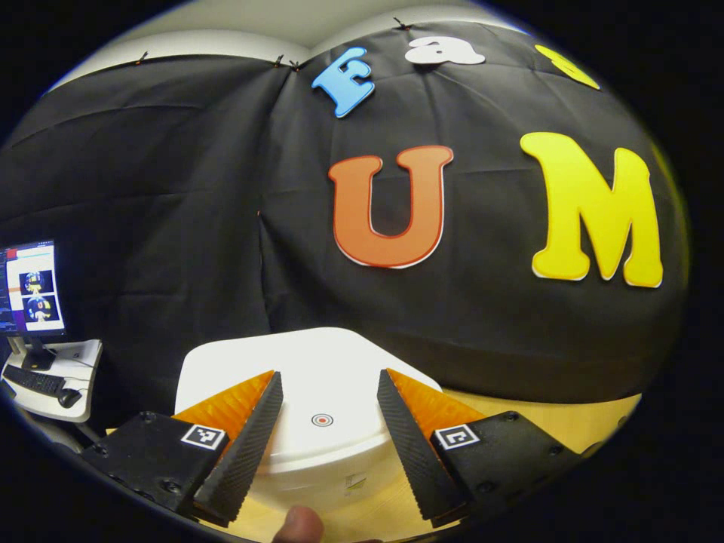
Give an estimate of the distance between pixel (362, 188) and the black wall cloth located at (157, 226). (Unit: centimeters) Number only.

59.2

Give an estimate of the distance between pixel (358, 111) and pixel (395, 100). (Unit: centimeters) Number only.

10.5

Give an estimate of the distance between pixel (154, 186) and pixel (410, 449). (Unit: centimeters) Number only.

82.4

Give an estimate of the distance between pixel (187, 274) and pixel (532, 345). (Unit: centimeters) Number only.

85.7

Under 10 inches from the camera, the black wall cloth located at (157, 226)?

no

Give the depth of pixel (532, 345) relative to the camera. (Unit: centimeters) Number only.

33.5

